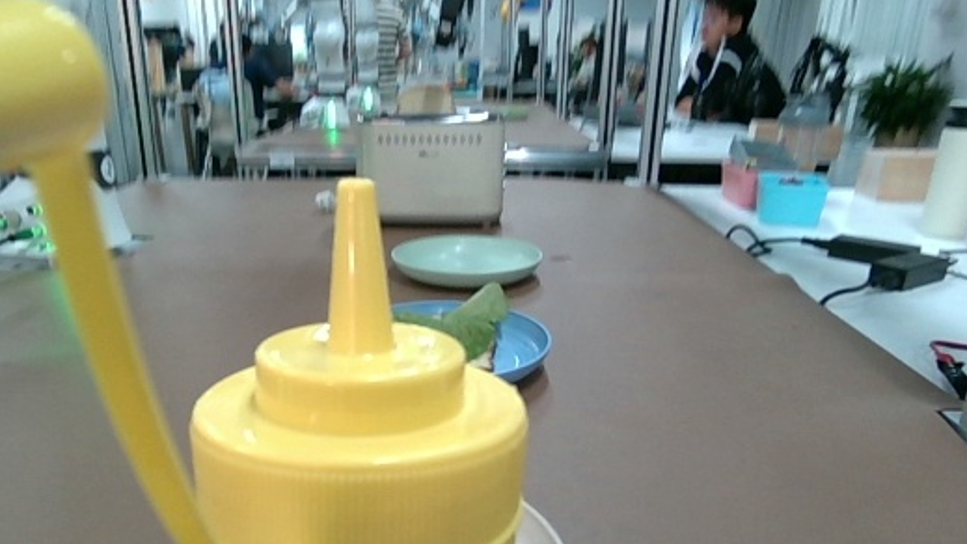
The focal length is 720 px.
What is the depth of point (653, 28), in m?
1.610
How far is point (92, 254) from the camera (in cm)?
7.8
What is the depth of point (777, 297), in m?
0.866
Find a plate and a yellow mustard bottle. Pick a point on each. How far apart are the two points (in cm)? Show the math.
Plate: pixel (503, 267), depth ~ 92.3 cm
Yellow mustard bottle: pixel (362, 457), depth ~ 9.5 cm
Gap across the image ~ 15.2 cm
Depth gap = 92.3 - 9.5 = 82.8 cm
Straight-line distance = sqrt(gap across the image**2 + depth gap**2) = sqrt(15.2**2 + 82.8**2) = 84.2 cm
